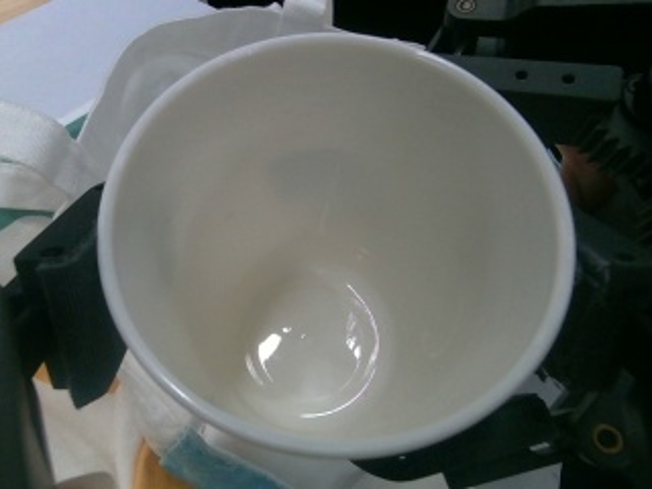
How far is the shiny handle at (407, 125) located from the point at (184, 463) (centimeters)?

The camera can't see the shiny handle from here.

